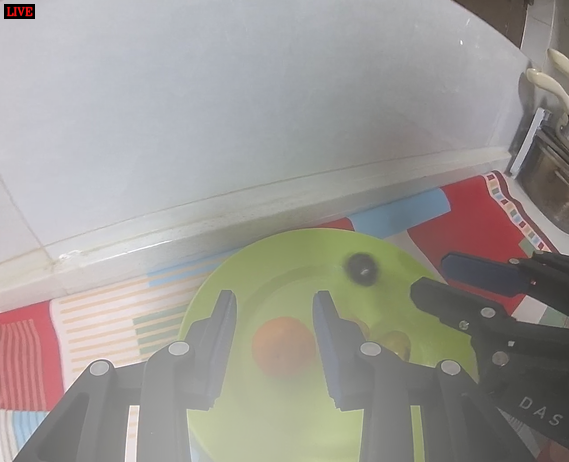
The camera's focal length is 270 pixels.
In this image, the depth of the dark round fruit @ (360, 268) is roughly 22.1 cm.
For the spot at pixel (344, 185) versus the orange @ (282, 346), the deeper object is the spot at pixel (344, 185).
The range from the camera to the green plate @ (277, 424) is 14.3 cm.
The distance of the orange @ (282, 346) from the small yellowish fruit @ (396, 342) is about 7.7 cm.
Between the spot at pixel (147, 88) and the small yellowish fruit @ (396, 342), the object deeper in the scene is the small yellowish fruit @ (396, 342).
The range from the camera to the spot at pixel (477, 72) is 22.1 cm.
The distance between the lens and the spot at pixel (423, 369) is 6.9 cm.
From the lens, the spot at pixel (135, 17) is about 9.3 cm away.
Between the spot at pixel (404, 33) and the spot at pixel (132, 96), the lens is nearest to the spot at pixel (132, 96).
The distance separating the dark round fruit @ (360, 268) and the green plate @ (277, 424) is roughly 13.9 cm.
